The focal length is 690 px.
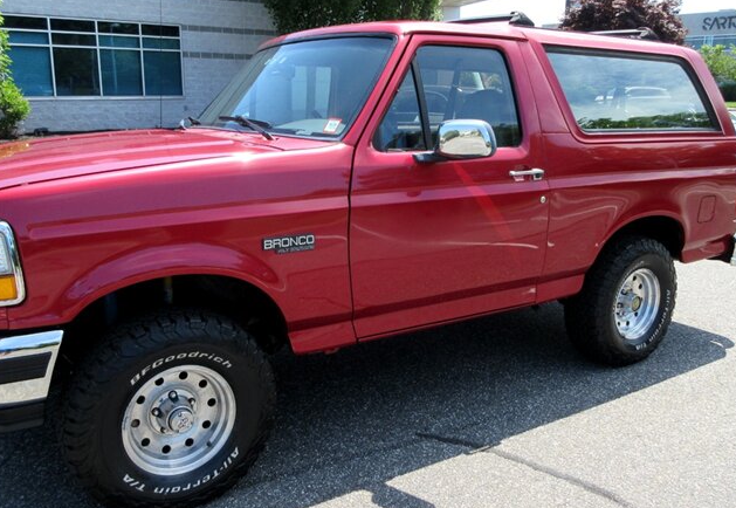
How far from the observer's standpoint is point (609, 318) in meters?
4.31

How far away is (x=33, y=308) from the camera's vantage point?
2453mm

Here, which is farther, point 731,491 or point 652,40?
point 652,40

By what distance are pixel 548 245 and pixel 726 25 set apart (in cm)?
8094

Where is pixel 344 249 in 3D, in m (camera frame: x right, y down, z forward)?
(-0.10, -0.02, 3.08)

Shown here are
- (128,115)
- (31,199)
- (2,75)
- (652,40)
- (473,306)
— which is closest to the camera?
(31,199)

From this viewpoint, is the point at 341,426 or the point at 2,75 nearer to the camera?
the point at 341,426

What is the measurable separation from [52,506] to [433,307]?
197 centimetres

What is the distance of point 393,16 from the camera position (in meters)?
19.4

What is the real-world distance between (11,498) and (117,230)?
133cm

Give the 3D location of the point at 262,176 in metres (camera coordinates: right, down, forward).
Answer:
(-0.44, -0.32, 2.85)

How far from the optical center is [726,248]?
5.04 m

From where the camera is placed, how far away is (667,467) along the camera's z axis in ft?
10.8

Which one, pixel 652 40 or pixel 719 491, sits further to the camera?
pixel 652 40

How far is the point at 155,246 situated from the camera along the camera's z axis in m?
2.62

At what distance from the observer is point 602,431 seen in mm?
3650

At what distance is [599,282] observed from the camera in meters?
4.25

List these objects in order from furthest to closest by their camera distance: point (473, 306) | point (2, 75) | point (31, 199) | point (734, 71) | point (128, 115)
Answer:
1. point (734, 71)
2. point (128, 115)
3. point (2, 75)
4. point (473, 306)
5. point (31, 199)

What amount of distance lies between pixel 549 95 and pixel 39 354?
2.91m

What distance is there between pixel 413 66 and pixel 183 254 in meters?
1.49

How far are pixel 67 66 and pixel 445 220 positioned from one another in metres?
17.3

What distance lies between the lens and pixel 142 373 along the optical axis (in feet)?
8.80

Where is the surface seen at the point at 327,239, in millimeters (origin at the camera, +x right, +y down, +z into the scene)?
(-180, -63, 3021)
